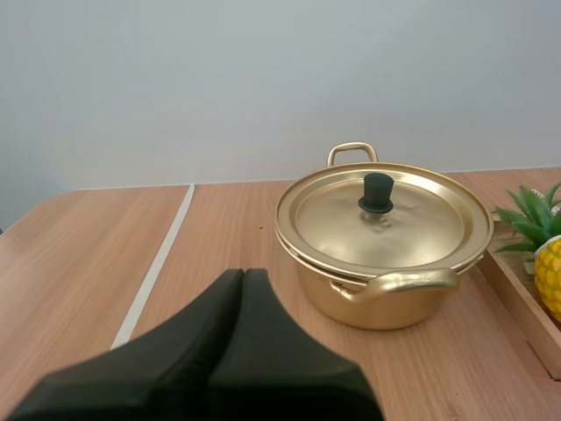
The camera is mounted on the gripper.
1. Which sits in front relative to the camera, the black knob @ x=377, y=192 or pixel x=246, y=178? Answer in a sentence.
That would be the black knob @ x=377, y=192.
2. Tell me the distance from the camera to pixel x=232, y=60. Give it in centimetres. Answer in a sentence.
Pixel x=232, y=60 sits about 41 centimetres away.
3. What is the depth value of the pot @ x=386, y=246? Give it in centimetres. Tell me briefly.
About 25 centimetres.
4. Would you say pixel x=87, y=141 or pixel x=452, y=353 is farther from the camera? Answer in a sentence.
Pixel x=87, y=141 sits farther back.
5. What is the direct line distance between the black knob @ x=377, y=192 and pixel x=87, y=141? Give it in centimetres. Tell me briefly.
About 40 centimetres, straight-line.
